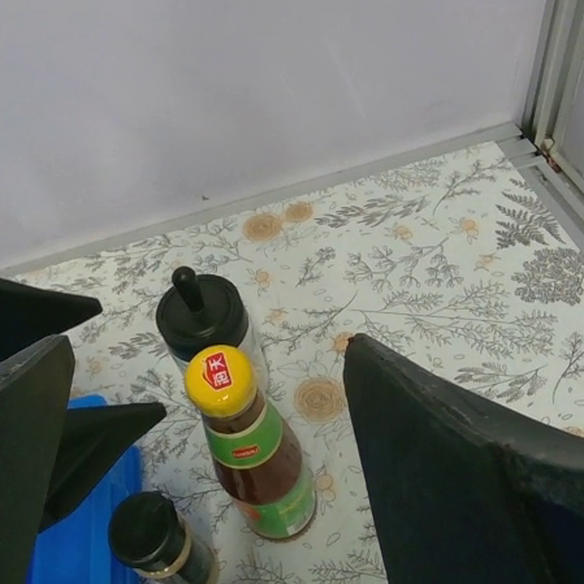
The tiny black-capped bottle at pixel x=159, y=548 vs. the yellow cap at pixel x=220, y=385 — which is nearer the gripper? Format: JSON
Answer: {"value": "yellow cap"}
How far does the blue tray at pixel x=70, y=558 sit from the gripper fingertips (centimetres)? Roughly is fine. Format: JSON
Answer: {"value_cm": 34}
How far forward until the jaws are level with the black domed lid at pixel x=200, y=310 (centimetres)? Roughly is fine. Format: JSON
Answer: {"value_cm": 15}
